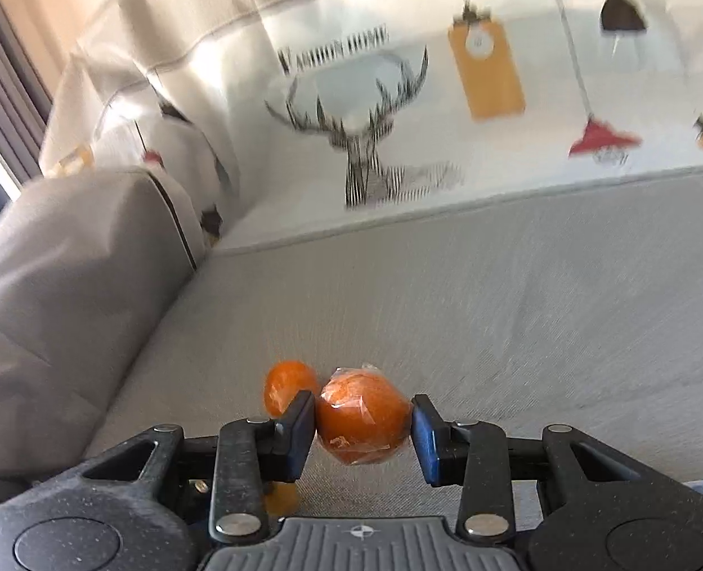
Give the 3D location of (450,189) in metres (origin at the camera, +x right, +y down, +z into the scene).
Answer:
(0.092, -0.091, 0.382)

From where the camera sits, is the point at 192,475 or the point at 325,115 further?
the point at 325,115

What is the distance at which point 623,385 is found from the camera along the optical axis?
0.618 ft

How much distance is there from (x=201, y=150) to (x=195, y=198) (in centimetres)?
6.3

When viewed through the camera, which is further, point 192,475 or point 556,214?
point 556,214

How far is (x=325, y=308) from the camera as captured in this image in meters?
0.325

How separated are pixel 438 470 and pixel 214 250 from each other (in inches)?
16.23

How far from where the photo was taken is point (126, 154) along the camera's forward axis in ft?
1.311

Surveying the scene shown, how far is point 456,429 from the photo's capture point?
3.85 inches

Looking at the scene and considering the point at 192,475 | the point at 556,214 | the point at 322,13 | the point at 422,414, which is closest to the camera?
the point at 192,475

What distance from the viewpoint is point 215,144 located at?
47.6 cm

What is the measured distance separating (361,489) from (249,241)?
0.997 ft

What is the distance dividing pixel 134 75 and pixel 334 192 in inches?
12.65

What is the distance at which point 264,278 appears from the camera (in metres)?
0.382

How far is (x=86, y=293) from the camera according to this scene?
28.8 cm

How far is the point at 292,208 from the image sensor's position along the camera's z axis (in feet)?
1.512

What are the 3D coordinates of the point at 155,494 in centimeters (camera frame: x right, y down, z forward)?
(-3.4, 3.6, 6.0)

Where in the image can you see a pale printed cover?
(480, 95)
